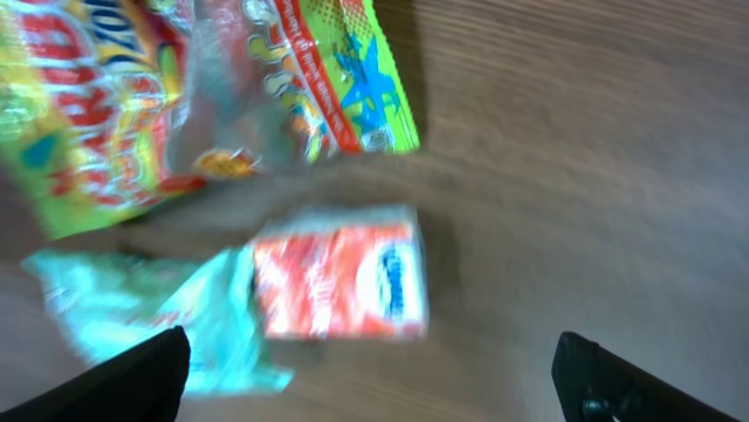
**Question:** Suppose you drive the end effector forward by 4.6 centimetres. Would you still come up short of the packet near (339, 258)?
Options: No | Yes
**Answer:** Yes

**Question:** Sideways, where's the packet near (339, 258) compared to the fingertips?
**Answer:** left 1.3 centimetres

